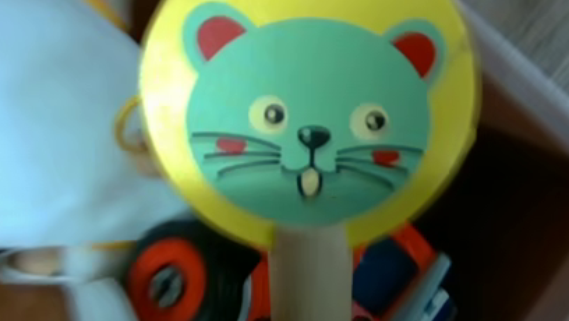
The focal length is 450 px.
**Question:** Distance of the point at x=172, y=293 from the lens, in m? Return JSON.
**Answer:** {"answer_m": 0.114}

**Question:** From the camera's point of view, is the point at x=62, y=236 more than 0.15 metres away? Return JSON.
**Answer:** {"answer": false}

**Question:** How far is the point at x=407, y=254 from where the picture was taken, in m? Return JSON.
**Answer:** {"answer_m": 0.123}

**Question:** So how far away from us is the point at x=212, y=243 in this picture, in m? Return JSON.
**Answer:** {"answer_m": 0.115}

